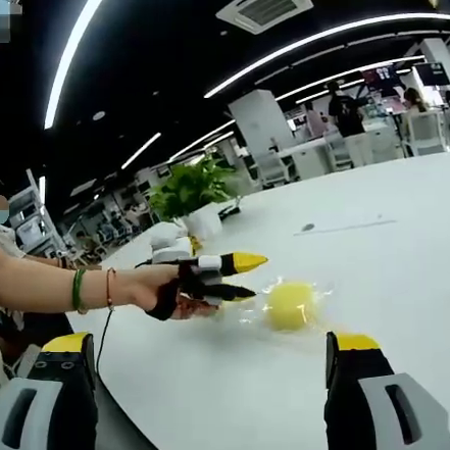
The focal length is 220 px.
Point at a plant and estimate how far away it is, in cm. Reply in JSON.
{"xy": [195, 186], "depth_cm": 81.3}
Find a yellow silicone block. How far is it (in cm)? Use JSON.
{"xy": [291, 301], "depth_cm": 29.9}
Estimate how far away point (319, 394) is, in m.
0.18
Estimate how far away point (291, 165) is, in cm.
318.9
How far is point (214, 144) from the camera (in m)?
5.52
